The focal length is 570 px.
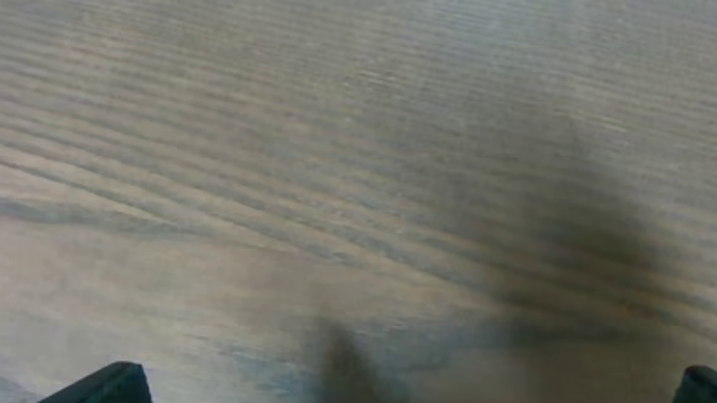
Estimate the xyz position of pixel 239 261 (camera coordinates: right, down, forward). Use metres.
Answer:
(-0.039, 0.020, 0.193)

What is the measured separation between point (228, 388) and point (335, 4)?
6.31 inches

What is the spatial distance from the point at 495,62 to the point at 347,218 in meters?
0.090

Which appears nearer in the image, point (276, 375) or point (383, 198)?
point (276, 375)

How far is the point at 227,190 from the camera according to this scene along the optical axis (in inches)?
8.12

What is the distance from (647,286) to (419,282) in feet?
0.245

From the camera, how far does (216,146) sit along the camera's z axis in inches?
8.48

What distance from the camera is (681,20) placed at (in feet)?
0.756

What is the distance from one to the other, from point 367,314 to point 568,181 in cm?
8.6

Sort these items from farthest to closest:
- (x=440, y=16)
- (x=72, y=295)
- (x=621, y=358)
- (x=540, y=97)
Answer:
(x=440, y=16) > (x=540, y=97) > (x=72, y=295) > (x=621, y=358)

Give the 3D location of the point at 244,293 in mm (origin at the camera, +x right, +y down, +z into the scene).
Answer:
(-36, 30, 188)

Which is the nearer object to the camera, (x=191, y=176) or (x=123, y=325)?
(x=123, y=325)

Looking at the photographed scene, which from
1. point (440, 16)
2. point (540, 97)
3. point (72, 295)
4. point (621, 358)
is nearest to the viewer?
point (621, 358)

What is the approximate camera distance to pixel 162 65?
23.5 centimetres

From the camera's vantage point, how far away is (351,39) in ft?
0.772

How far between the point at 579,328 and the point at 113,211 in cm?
16.2

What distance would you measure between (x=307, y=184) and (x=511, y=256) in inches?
2.96

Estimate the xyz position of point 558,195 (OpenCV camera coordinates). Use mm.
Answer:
(71, -2, 197)

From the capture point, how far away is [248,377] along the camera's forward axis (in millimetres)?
176

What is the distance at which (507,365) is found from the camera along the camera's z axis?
17.2 centimetres

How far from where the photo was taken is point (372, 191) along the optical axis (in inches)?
7.95

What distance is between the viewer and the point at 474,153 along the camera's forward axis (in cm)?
20.7

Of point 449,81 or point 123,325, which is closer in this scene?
point 123,325
